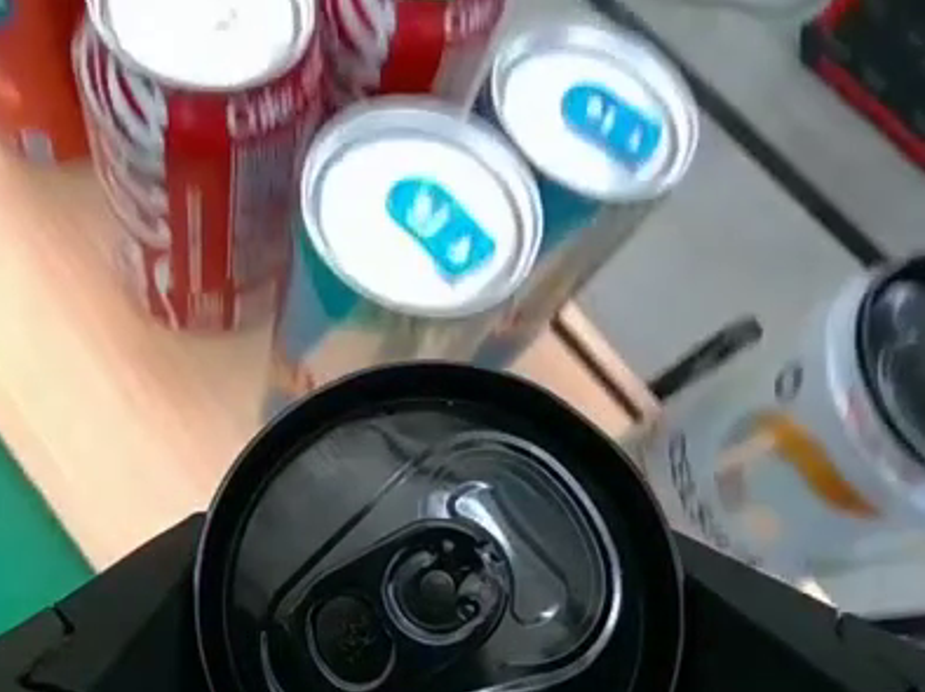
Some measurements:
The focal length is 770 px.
What lateral and vertical jog brings the TCP onto the line toward the red Fanta can @ <10, 26>, in cm? Answer: 11.4 centimetres to the left, 8.6 centimetres up.
What advance is still needed to bring the fingertips level with the silver can @ <419, 219>, in cm? Answer: 6.6 centimetres.
Point the gripper at the red cola can @ <402, 38>: going by the camera picture, up or down? Answer: Up.
